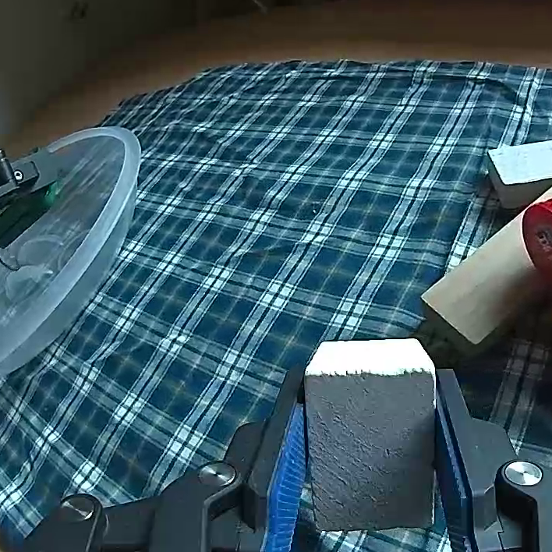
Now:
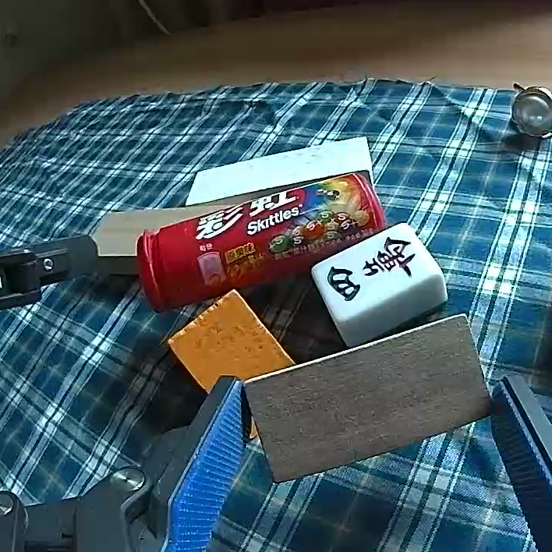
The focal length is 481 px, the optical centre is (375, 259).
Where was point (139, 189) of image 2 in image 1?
[382, 158]
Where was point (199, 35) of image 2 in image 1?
[332, 6]
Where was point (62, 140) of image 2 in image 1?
[209, 104]
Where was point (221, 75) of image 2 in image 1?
[403, 49]
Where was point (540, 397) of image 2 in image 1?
out of view
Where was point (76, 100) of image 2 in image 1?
[200, 66]
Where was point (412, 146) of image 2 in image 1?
out of view
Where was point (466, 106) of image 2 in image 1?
out of view
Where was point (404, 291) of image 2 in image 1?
out of view
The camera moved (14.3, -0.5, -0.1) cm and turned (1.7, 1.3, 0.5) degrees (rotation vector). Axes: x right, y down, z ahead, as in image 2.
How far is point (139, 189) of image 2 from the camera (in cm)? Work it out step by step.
In image 1: (382, 158)
Lens distortion: too large to triangulate
Estimated depth: about 27.0 cm
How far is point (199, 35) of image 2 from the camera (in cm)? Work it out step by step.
In image 1: (332, 6)
Lens distortion: too large to triangulate
Estimated depth: about 48.8 cm
